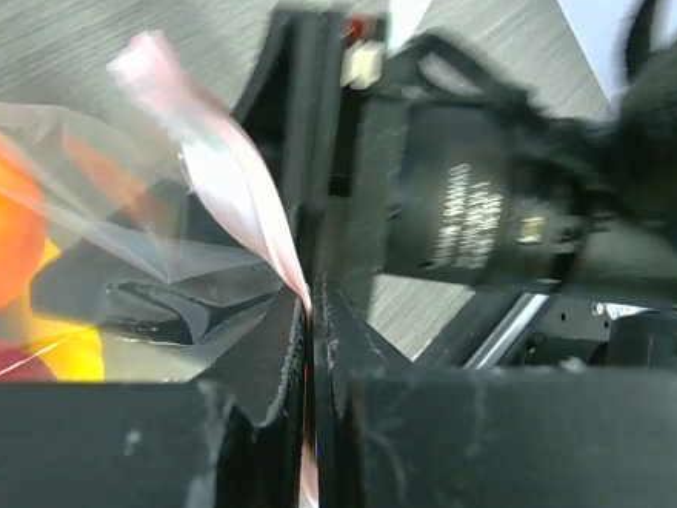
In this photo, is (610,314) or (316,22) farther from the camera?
(610,314)

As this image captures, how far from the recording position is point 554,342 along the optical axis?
454 mm

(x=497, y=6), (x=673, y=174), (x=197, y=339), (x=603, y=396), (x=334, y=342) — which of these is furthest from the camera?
(x=497, y=6)

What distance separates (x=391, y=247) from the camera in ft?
0.56

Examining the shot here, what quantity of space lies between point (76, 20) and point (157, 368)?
19.0 cm

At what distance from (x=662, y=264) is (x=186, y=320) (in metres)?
0.14

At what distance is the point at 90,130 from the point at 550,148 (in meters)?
0.24

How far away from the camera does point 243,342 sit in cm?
10.2

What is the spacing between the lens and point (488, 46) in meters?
0.49

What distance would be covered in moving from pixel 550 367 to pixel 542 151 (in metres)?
0.30

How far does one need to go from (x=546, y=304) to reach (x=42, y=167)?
1.222ft

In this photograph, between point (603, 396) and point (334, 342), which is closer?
point (603, 396)

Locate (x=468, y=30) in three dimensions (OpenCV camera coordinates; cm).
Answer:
(10.5, -18.1, 47.7)

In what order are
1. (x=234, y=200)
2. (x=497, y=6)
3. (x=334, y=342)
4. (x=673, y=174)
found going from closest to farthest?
(x=334, y=342), (x=673, y=174), (x=234, y=200), (x=497, y=6)

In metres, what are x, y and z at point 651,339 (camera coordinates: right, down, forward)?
(0.185, 0.050, 0.361)

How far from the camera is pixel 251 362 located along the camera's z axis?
3.61 inches

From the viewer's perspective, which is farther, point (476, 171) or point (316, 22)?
point (476, 171)

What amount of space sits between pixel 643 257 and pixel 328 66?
0.10m

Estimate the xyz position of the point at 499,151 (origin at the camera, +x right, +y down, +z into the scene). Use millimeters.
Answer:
(45, -28, 167)

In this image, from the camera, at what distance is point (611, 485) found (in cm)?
3.1

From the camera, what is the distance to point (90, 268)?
0.19 meters

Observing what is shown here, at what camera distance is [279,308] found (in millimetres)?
121

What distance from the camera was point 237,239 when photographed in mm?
168
